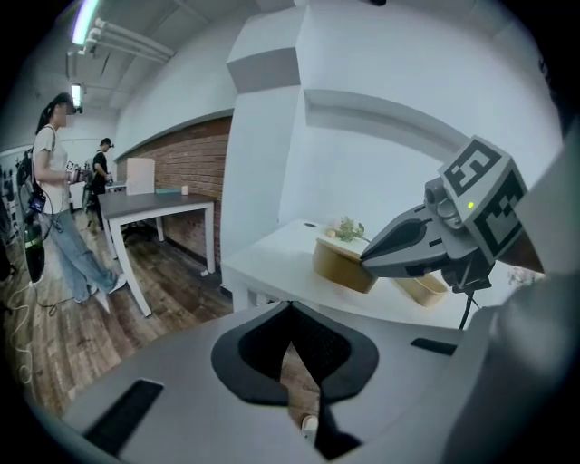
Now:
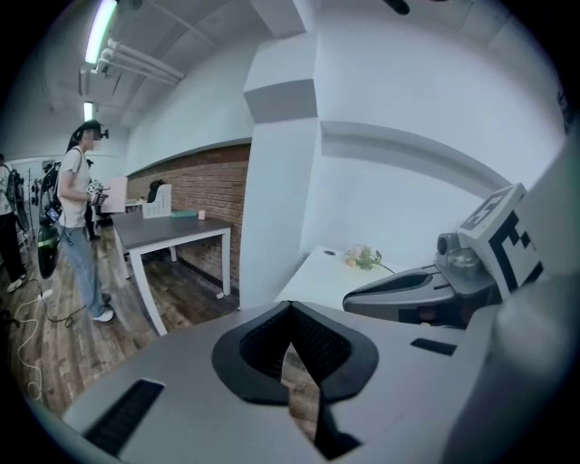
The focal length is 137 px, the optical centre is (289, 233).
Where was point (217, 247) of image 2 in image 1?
[202, 224]
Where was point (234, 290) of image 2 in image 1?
[218, 267]
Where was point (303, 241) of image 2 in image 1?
[282, 212]
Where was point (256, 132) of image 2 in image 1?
[238, 103]
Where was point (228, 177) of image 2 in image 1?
[212, 151]
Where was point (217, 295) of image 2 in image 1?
[202, 273]
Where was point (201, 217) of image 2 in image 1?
[184, 192]
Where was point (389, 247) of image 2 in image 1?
[374, 223]
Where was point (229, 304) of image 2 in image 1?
[214, 281]
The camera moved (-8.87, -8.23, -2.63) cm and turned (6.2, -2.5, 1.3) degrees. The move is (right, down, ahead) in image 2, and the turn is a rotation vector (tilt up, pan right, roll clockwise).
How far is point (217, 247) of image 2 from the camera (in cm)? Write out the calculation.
In image 1: (202, 224)
Lens distortion: too large to triangulate
Depth ≈ 129.7 cm
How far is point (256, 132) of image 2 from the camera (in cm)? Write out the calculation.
In image 1: (238, 103)
Lens distortion: too large to triangulate
Depth ≈ 74.8 cm
